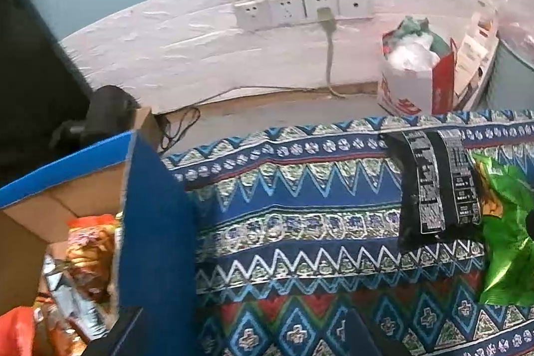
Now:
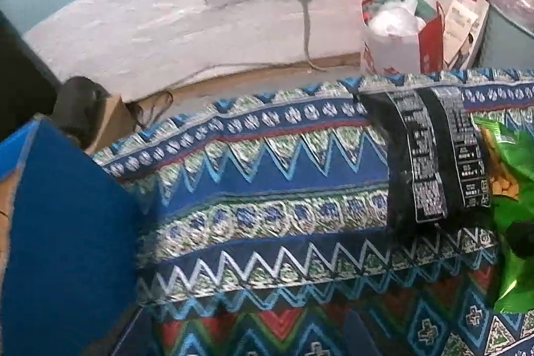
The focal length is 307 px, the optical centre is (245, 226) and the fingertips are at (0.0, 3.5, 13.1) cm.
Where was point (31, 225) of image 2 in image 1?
[133, 218]
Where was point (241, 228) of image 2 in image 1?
[290, 232]
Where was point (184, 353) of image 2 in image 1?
[241, 327]
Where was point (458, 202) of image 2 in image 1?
[453, 220]
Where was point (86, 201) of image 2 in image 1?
[167, 203]
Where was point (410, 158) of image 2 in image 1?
[418, 185]
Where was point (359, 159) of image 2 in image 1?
[379, 183]
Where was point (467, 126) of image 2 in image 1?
[463, 161]
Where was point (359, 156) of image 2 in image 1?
[379, 181]
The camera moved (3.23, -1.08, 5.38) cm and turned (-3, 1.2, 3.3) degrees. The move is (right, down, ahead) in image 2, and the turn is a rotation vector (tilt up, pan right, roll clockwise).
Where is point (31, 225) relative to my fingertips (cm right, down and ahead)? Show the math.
Same point in image 1: (133, 218)
Lens distortion: too large to triangulate
Depth ≈ 11.9 cm
Right of the camera ≈ -10.1 cm
Down from the camera ≈ 0.0 cm
From the fingertips = (right, down, depth) - fingertips = (-10.1, 0.0, 11.9) - (0.0, 3.5, 13.1) = (-10.1, -3.5, -1.2) cm
Would the fingertips close on that exact spot? no
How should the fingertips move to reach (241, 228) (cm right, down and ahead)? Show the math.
Same point in image 1: (290, 232)
Lens distortion: small
Corrected for the turn = (290, 232) rotated by (3, -1.2, -3.3) degrees = (283, 214)
Shift in x = 283 - 241 = 42 px
Pixels from centre = 283 - 245 = 38 px
Depth = (focal length × move right - pixels from centre × move ahead) / shift = (307 × 3.23 - 38 × 5.38) / 42 = (991.61 - 204.44) / 42 = 787.17 / 42 = 18.7 cm
Right of the camera = (x - centre x) × depth / focal length = (241 - 245) × 18.7 / 307 = -0.2 cm
Down from the camera = (y - centre y) × depth / focal length = (228 - 226) × 18.7 / 307 = 0.1 cm
From the fingertips = (right, down, depth) - fingertips = (-0.2, 0.1, 18.7) - (0.0, 3.5, 13.1) = (-0.2, -3.4, 5.6) cm
Would the fingertips close on that exact spot? no
